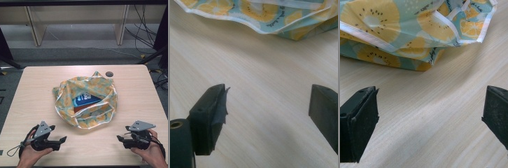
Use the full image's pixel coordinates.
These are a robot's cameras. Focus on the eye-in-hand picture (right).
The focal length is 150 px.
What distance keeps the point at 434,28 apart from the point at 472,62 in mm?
96

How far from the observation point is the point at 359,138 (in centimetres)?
7.0

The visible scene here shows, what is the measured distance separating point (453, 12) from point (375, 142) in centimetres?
18.5

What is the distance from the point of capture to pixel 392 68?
189 mm

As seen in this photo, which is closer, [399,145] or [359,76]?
[399,145]

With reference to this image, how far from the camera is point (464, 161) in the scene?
134 mm

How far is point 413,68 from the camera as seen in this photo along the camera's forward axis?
187 millimetres

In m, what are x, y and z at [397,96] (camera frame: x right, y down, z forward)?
(-0.029, 0.014, 0.166)

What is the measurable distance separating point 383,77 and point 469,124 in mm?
109

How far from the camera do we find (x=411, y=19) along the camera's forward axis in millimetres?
127

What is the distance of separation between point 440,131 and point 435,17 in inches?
4.24

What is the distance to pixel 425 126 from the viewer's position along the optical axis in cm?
14.9

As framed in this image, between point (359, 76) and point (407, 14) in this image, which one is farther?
point (359, 76)

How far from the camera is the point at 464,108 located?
0.544 ft

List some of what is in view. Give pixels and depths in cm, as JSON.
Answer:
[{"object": "bag", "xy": [386, 31], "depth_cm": 12.1}]

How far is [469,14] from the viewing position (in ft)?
0.78

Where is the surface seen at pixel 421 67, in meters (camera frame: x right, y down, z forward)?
(-0.003, -0.020, 0.185)

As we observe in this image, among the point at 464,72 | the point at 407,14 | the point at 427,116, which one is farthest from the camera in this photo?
the point at 464,72
